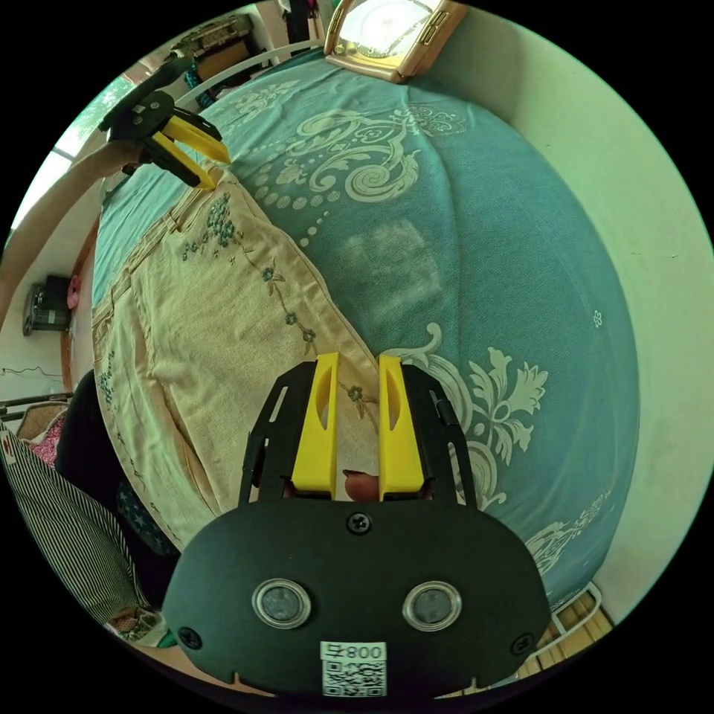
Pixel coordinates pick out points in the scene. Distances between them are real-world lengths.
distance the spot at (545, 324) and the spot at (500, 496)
Best guess: 0.202 m.

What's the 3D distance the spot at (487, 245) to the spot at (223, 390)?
About 0.316 m apart.

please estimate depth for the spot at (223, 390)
The camera is 0.193 m from the spot at (223, 390).

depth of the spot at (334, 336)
It's about 0.185 m away.

